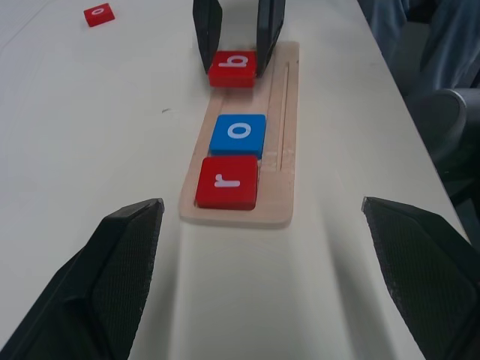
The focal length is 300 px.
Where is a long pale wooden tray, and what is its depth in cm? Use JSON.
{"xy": [274, 97], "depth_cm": 19.3}
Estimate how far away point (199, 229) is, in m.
0.145
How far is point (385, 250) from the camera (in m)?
0.088
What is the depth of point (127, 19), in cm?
31.3
